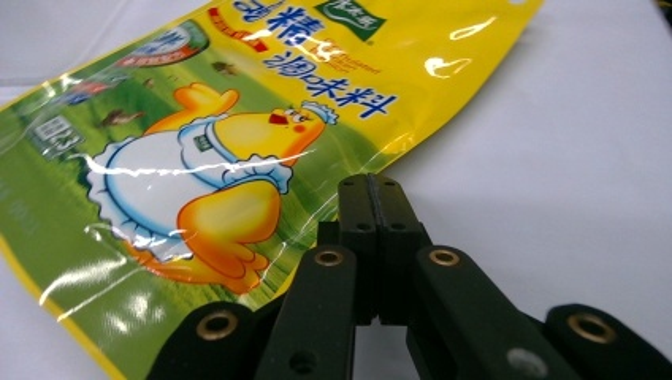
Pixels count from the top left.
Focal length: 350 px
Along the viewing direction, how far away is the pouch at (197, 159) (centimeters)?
13.8 cm.

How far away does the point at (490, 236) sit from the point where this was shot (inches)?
5.2 in.

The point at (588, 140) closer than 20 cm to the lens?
Yes.

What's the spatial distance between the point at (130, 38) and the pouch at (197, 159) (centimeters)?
12.2 cm.

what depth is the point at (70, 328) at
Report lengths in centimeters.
11.0 cm.

